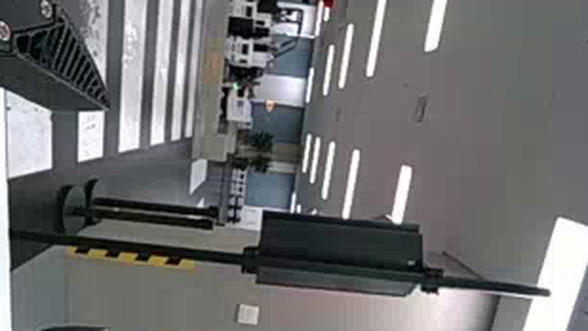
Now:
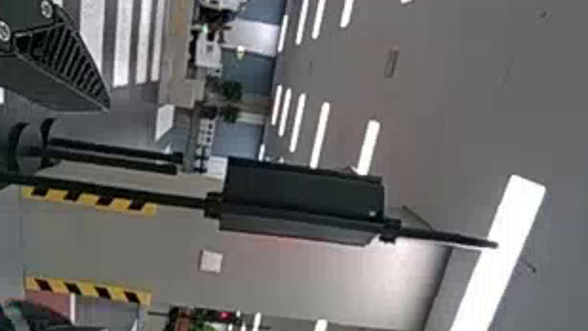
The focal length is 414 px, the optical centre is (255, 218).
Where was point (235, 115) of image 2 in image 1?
[265, 164]
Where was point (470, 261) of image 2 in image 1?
[521, 311]
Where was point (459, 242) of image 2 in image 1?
[507, 291]
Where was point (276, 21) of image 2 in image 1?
[303, 75]
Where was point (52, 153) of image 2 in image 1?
[94, 212]
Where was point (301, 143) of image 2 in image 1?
[333, 190]
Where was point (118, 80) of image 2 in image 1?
[155, 138]
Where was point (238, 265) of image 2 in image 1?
[276, 318]
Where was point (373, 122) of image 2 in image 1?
[406, 167]
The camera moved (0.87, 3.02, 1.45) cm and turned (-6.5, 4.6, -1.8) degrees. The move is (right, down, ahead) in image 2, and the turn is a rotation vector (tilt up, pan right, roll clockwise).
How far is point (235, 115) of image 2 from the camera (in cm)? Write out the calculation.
Same point in image 1: (265, 164)
Lens distortion: small
Without the rotation = (265, 164) rotated by (6.5, -4.6, 1.8) degrees = (234, 115)
Shift in x = 234 - 235 = -1 px, too small to triangulate
Depth by eye ≈ 1159.0 cm
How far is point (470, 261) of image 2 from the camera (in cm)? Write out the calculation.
Same point in image 1: (521, 311)
Lens distortion: small
Without the rotation = (521, 311) rotated by (6.5, -4.6, 1.8) degrees = (470, 267)
Shift in y = 267 - 261 = 6 px, too small to triangulate
Depth by eye ≈ 239.4 cm
